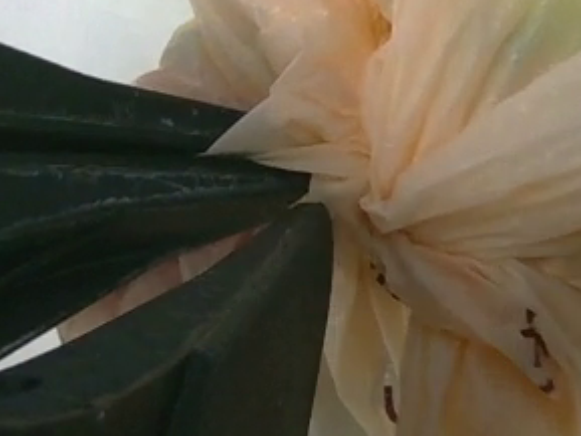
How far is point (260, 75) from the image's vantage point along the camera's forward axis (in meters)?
0.158

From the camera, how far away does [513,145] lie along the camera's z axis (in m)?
0.125

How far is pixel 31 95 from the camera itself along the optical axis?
132 millimetres

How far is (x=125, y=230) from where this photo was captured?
0.463 feet

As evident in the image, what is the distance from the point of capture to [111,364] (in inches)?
3.41

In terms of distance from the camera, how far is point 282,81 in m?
0.145

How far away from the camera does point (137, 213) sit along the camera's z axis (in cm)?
13.7

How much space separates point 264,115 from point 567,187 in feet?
0.166

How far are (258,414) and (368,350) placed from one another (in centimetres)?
6.0

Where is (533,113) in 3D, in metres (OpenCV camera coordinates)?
(0.035, -0.015, 0.124)

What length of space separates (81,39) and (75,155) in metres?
0.347

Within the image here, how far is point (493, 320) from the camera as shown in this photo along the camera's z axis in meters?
0.135

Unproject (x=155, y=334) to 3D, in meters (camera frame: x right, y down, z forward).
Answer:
(-0.013, 0.011, 0.095)

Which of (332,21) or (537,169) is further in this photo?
(332,21)

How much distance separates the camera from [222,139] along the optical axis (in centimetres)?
14.7

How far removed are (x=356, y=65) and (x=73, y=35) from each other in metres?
0.354

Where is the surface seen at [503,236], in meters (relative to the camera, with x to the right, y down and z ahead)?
(0.033, 0.003, 0.133)

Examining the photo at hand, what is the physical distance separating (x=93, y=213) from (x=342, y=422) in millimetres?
63
